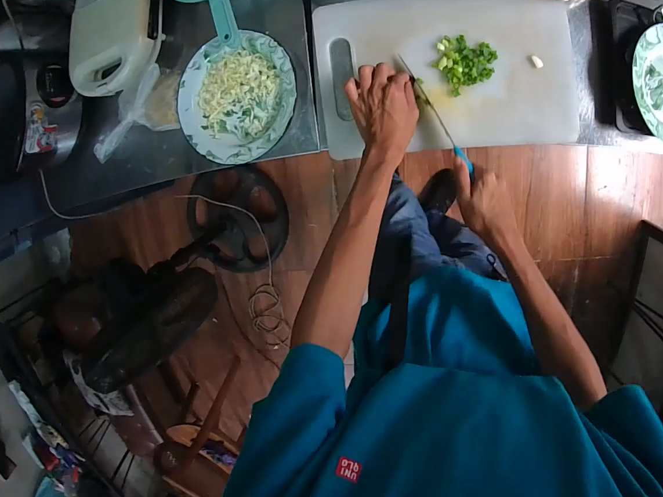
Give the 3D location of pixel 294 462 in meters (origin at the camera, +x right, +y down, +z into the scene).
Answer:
(-0.034, 0.163, 0.238)

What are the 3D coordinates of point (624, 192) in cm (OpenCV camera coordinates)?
(116.3, -23.3, 105.5)

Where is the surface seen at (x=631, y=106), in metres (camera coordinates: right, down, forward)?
(0.451, -0.226, 0.369)

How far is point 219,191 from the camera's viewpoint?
1.410 metres

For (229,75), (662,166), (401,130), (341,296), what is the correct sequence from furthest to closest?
1. (662,166)
2. (229,75)
3. (401,130)
4. (341,296)

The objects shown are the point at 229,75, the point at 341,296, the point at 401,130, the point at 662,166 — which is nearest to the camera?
the point at 341,296

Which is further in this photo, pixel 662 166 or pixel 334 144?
pixel 662 166

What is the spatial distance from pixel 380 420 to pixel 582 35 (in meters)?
0.602

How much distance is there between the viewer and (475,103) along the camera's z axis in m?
0.458

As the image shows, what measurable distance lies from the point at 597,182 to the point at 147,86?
1.462 m

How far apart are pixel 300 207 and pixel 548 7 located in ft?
3.679

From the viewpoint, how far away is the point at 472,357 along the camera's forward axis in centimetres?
41.4

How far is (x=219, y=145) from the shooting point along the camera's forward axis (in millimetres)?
553

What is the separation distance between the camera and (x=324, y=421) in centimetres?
27.6

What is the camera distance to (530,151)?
3.718 ft

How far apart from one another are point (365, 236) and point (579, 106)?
0.399m

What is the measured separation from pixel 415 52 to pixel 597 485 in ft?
1.804

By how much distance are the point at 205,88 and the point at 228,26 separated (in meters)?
0.139

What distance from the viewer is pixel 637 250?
108.2 cm

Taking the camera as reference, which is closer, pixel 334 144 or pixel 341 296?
pixel 341 296

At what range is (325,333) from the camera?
0.346 metres

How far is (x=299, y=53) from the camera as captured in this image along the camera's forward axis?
50.6 cm

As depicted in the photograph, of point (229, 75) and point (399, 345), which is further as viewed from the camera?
point (229, 75)
